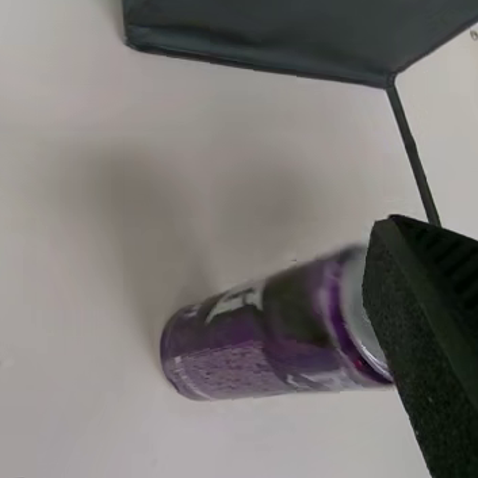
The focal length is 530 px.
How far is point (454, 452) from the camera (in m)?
0.075
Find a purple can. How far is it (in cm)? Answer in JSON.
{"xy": [286, 332], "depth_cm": 21.2}
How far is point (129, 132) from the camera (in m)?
0.345
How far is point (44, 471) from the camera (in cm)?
25.4
